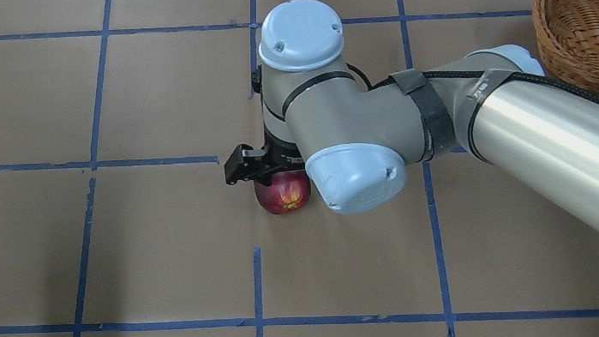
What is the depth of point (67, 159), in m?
0.902
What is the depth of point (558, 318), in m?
0.768
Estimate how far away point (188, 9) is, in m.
1.000
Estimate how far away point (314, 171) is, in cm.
52.3
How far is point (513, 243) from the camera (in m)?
0.809
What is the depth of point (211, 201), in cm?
86.3
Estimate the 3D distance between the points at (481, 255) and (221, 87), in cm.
45.0
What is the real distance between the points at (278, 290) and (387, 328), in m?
0.149
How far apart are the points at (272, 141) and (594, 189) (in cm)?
35.4
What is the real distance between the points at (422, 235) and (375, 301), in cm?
11.5
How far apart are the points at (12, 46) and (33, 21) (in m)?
0.056
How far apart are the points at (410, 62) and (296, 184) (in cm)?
30.6
